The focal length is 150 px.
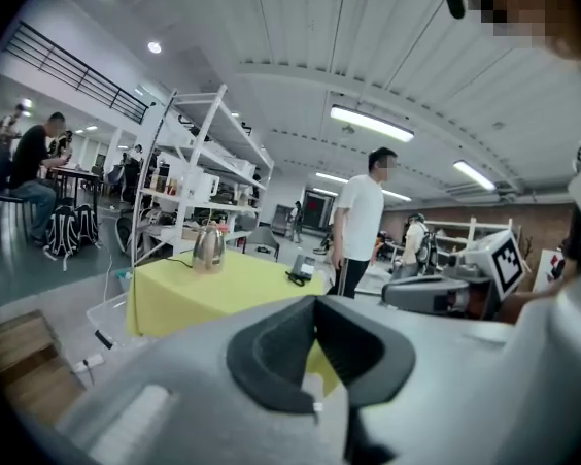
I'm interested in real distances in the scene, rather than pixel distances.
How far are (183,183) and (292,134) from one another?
3.040 metres

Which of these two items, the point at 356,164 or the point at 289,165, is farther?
the point at 289,165

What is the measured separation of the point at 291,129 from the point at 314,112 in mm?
916

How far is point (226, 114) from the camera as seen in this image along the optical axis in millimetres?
1149

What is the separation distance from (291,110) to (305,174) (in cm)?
271.0

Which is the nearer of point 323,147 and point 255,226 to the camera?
point 255,226

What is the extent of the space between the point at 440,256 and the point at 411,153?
3.064 meters

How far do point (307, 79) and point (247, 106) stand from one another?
1411mm

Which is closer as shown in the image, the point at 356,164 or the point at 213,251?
the point at 213,251

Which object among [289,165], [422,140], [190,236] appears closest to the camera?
[190,236]

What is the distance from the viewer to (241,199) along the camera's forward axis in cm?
221.9

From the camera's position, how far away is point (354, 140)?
274.9cm

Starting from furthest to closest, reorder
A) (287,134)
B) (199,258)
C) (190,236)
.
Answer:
(287,134) → (190,236) → (199,258)

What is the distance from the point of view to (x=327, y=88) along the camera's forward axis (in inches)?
54.21

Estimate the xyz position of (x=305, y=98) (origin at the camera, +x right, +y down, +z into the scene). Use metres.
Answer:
(0.181, -2.070, 1.910)

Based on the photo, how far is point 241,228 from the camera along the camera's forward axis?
2584 mm

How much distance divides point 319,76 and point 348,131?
87.2 centimetres

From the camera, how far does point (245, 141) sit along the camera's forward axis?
1763 millimetres

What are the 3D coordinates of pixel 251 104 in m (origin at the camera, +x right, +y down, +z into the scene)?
(-0.754, -2.264, 2.264)

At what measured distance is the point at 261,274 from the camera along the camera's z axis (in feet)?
2.738

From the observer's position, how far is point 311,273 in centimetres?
87.3

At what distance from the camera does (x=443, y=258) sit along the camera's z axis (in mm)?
3126

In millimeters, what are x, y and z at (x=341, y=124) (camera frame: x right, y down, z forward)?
(892, -1970, 2341)
